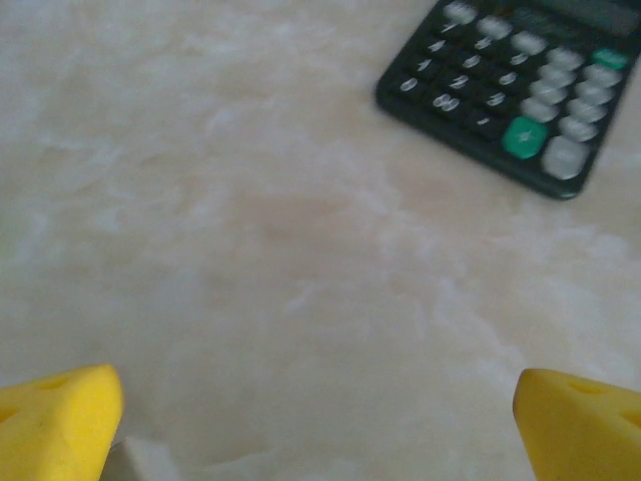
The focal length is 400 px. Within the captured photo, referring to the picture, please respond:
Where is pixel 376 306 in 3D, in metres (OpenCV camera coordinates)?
(0.026, 0.026, 0.165)

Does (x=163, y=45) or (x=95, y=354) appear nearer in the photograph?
(x=95, y=354)

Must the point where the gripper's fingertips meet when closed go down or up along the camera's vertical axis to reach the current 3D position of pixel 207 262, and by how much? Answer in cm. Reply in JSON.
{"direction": "up", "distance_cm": 2.7}

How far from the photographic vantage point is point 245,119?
20.7cm

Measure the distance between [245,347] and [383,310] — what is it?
5.8cm

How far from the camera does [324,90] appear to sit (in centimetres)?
22.2

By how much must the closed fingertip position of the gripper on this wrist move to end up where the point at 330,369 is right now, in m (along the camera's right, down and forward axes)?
(0.005, 0.014, 0.057)

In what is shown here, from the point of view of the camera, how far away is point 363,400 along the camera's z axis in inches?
5.79

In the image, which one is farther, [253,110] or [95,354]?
[253,110]

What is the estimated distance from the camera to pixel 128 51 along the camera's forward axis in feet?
0.73

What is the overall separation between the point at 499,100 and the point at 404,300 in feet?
0.40

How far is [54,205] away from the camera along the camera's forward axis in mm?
172

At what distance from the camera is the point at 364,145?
206mm

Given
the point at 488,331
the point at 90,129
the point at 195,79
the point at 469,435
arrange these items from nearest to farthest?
the point at 469,435 < the point at 488,331 < the point at 90,129 < the point at 195,79

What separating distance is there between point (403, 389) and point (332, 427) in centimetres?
3.1

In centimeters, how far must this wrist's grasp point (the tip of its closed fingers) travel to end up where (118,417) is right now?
4.9

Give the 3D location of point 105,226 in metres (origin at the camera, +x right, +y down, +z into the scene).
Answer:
(-0.090, -0.007, 0.170)

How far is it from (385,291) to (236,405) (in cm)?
7.5

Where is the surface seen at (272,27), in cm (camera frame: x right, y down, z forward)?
(-2.6, -13.5, 24.5)

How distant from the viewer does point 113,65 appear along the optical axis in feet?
0.71

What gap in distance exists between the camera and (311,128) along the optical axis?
0.21m

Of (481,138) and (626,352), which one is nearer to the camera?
(626,352)

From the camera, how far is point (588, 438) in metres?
0.07

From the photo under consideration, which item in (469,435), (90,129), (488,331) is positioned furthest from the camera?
(90,129)

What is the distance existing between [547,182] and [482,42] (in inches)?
3.52

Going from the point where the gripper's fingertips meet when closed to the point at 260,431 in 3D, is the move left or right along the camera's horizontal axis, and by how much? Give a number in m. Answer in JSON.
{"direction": "left", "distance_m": 0.020}

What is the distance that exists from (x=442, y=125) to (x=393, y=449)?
6.02 inches
